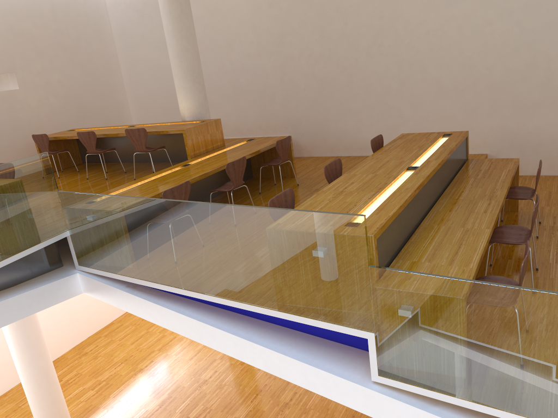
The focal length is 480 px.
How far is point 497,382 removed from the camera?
262 cm

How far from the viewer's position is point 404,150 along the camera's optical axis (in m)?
4.95

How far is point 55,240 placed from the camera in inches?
179

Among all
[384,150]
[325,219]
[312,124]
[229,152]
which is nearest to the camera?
[325,219]

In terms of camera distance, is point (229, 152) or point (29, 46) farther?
point (29, 46)

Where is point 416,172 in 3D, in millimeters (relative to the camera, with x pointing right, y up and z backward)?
(1163, 306, -4085)

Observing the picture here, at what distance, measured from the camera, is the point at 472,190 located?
443 cm

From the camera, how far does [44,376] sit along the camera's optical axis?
646 centimetres

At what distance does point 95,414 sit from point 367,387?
5518 millimetres

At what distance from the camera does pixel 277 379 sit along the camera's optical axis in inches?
279

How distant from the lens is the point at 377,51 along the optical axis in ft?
23.2

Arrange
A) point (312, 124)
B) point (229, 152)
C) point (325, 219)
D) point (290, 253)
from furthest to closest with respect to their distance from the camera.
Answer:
point (312, 124)
point (229, 152)
point (290, 253)
point (325, 219)

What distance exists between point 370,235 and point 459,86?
15.2ft

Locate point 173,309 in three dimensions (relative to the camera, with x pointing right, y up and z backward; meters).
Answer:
(-0.89, -0.85, -4.05)

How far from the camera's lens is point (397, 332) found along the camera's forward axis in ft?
9.46

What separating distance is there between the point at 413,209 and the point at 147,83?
7257 millimetres

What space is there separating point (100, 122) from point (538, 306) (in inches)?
342

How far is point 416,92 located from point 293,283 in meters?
4.73

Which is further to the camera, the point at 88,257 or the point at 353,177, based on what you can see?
the point at 88,257

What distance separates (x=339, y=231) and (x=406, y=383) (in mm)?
1038

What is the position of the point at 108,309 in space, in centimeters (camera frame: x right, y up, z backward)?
(-341, -202, -969)

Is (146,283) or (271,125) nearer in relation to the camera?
(146,283)

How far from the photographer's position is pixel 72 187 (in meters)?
6.61
